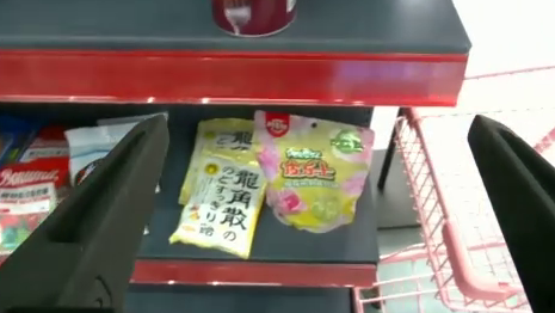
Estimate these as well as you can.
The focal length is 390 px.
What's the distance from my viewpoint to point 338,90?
Somewhere near 0.296 metres.
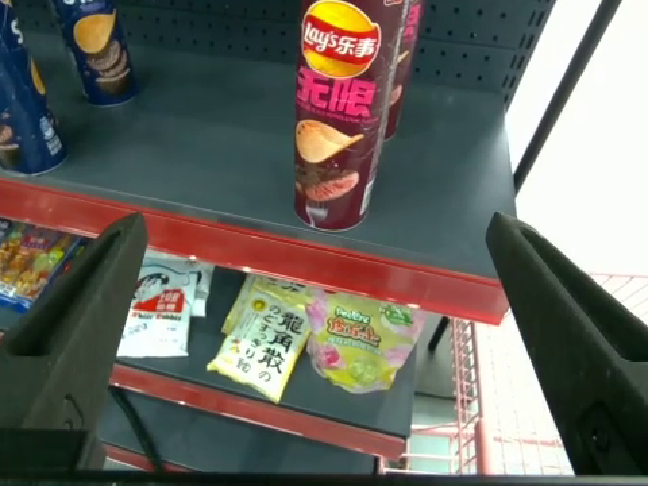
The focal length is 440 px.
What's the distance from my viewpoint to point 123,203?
Somewhere near 0.393 metres.
